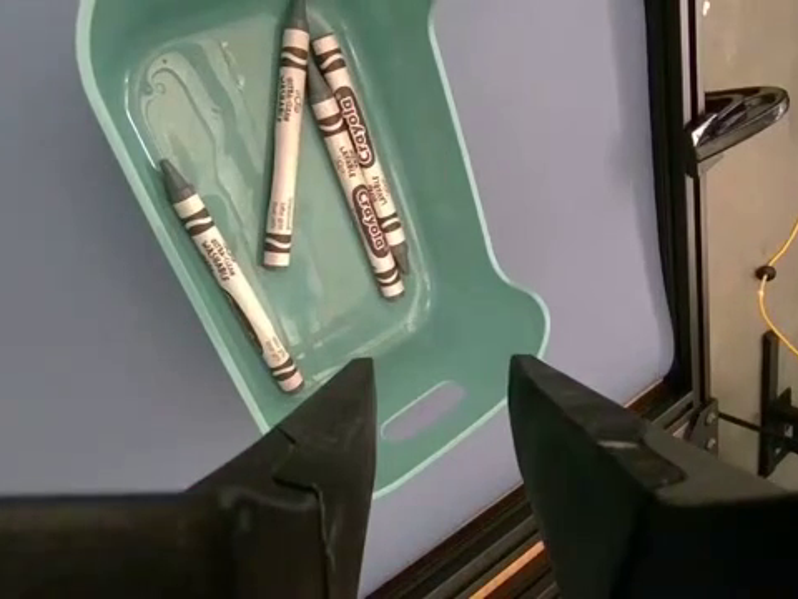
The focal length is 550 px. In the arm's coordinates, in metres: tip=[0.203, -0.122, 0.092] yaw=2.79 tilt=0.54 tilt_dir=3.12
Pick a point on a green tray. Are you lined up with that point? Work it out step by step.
Green tray: pixel (482, 325)
Where the gripper would land: (275, 302)
Offset right in the image ≈ 0.072 m
Offset up in the image ≈ -0.012 m
Image right, in the arm's axes = (cos(yaw), sin(yaw)) = (cos(2.79), sin(2.79)) = (-0.939, 0.344)
Image up, in the arm's axes = (-sin(yaw), cos(yaw)) = (-0.344, -0.939)
Move = offset right × image right + offset up × image up = 0.072 × (-0.939, 0.344) + (-0.012) × (-0.344, -0.939) = (-0.063, 0.036) m
Goal = tip + move = (0.203, -0.122) + (-0.063, 0.036) = (0.140, -0.086) m
Distance to move = √((-0.063)² + 0.036²) = 0.073 m
Lined up (within 0.02 m)? 0.073 ≥ 0.02, so no
